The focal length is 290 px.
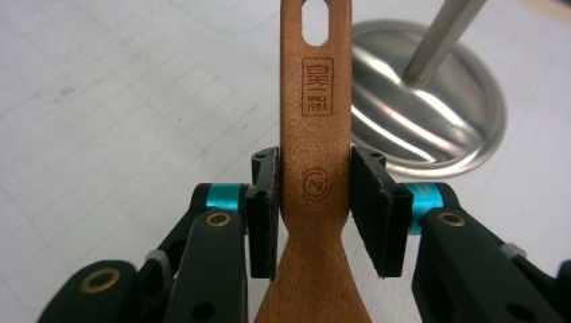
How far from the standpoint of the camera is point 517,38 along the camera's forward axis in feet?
0.835

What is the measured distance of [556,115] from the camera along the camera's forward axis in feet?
0.716

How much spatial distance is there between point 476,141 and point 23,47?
331 millimetres

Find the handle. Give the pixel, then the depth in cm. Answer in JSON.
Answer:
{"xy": [317, 121], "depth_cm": 8.8}

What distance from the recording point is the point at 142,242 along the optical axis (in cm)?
16.0

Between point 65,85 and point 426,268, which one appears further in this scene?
point 65,85

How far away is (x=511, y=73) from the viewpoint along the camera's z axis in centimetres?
23.5

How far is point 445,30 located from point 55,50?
269mm

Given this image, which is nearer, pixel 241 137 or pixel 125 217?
pixel 125 217

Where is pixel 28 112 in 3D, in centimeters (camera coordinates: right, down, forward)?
(-17.0, -3.2, 19.2)

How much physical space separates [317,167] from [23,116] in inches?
8.28

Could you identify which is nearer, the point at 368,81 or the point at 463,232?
the point at 463,232

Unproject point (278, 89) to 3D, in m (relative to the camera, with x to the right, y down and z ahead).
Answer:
(-0.005, -0.052, 0.213)

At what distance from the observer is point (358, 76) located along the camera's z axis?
21.6 centimetres

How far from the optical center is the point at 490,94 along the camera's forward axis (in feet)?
0.709

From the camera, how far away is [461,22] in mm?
161

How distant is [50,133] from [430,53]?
9.73 inches

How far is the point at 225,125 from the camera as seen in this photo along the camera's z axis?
0.645 feet
